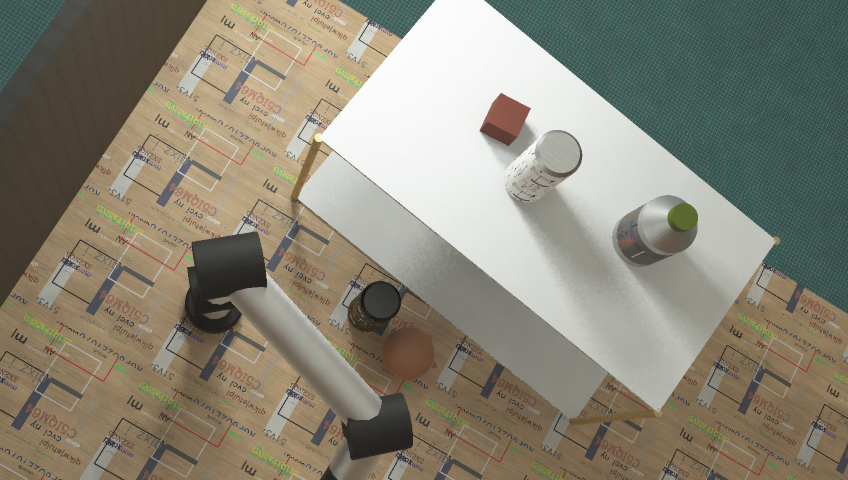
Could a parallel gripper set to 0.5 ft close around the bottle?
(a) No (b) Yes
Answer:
(b)
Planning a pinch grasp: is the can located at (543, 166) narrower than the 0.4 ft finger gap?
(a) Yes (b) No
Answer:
(a)
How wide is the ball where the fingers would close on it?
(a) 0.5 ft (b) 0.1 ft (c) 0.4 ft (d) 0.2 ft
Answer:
(d)
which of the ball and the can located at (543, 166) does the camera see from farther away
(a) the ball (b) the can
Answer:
(a)
